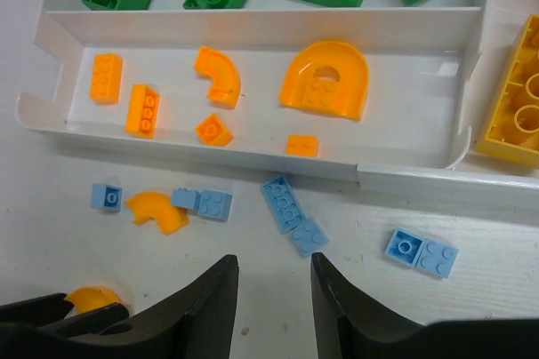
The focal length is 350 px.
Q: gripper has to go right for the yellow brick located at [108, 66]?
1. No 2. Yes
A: 1
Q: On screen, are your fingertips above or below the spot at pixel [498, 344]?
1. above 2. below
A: 1
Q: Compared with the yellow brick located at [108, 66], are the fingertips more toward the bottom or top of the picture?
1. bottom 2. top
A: 1
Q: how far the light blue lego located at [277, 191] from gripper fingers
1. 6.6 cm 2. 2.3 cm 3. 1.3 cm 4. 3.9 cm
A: 1
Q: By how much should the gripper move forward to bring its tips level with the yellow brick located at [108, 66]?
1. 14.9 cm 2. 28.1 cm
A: 1
